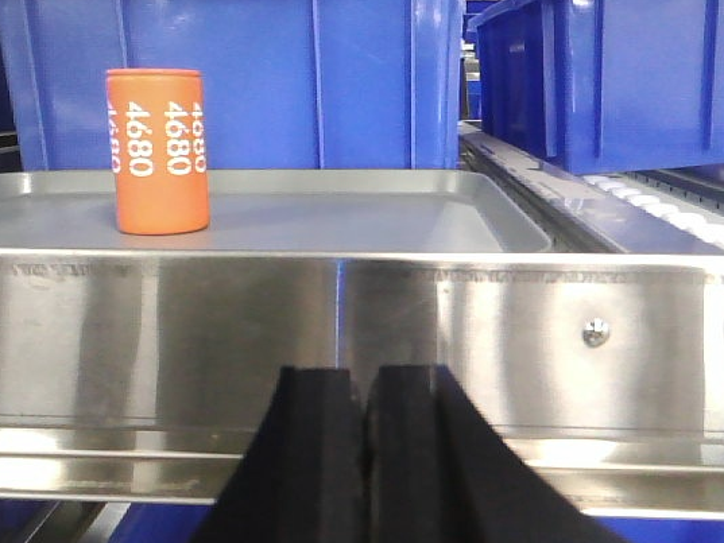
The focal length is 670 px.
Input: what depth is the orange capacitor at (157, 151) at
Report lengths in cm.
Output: The depth is 32.3 cm.
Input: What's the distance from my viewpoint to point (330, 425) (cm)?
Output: Close to 9.6 cm.
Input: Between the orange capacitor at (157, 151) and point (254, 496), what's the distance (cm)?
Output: Around 27.1 cm.
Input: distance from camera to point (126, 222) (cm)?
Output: Roughly 34.4 cm from the viewpoint.
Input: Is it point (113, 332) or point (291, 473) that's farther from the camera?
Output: Point (113, 332) is further away.
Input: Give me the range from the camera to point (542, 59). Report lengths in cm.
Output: About 61.3 cm from the camera.
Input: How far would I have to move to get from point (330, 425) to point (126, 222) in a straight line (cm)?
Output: I get 27.8 cm.
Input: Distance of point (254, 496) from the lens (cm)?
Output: Looks like 8.1 cm.
